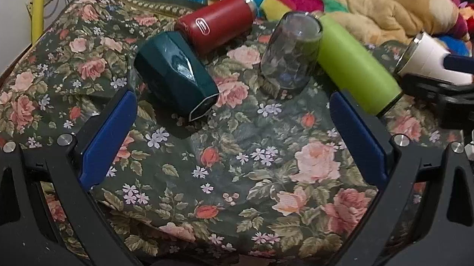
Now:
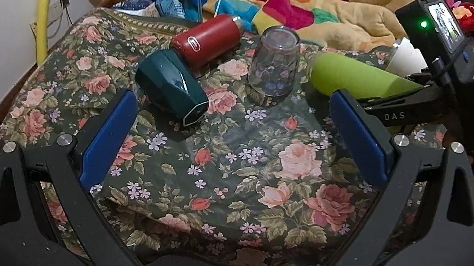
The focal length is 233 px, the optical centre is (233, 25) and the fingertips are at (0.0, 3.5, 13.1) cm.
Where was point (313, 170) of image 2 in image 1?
[331, 173]
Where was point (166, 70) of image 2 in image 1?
[171, 55]
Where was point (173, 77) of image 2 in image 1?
[178, 64]
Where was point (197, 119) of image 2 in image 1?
[204, 113]
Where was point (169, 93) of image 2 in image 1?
[174, 82]
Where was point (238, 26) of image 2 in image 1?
[251, 9]
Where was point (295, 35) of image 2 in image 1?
[318, 22]
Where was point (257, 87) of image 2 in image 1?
[271, 78]
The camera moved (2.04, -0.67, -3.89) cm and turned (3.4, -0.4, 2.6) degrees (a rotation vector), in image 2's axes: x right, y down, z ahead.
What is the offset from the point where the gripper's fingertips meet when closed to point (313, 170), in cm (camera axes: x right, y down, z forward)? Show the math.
Match in image 1: (331, 173)
Lens distortion: too large to triangulate
Depth by eye ≈ 23.2 cm
Right of the camera ≈ 9.7 cm
Down from the camera ≈ 17.8 cm
From the fingertips = (right, down, depth) - fingertips = (9.7, 17.8, 23.2) - (0.0, 3.5, 13.1) = (9.7, 14.3, 10.1) cm
Between the fingers? no
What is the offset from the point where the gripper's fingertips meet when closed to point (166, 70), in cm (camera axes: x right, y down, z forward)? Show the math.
Match in image 1: (171, 55)
Lens distortion: small
Without the rotation = (171, 55) rotated by (-3.4, 0.4, -2.6) degrees = (174, 72)
Shift in x = 174 - 166 = 8 px, too small to triangulate
Depth by eye ≈ 27.5 cm
Right of the camera ≈ -8.2 cm
Down from the camera ≈ 5.5 cm
From the fingertips = (right, down, depth) - fingertips = (-8.2, 5.5, 27.5) - (0.0, 3.5, 13.1) = (-8.2, 2.0, 14.4) cm
Between the fingers? no
